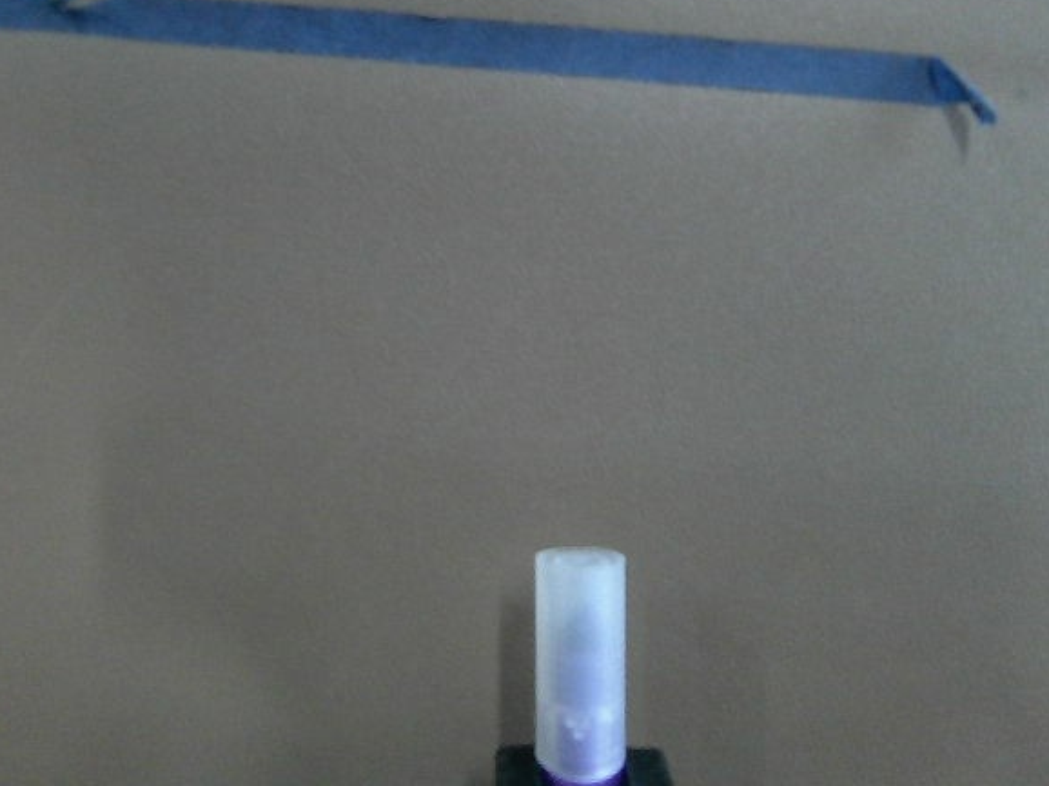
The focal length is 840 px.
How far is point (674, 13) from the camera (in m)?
0.18
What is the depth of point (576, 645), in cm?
13.7
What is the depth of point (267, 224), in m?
0.18
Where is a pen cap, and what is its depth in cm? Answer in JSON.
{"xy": [579, 578], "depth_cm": 13.8}
